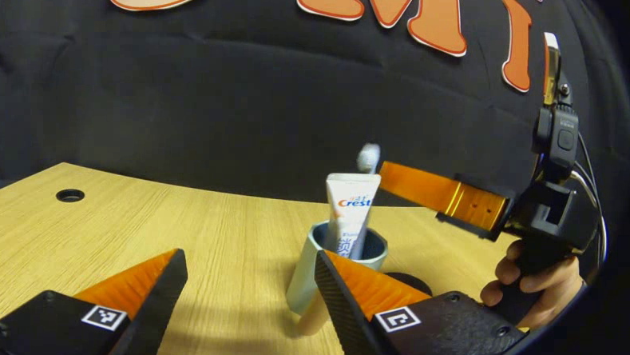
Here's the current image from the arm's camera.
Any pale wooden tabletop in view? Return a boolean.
true

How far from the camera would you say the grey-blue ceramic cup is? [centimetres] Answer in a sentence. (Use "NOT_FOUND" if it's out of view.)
That's 24.3 centimeters.

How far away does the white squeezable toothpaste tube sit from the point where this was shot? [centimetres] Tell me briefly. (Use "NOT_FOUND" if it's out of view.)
Roughly 20.6 centimeters from the viewpoint.

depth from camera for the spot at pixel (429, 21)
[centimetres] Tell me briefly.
Maybe 38.9 centimeters.

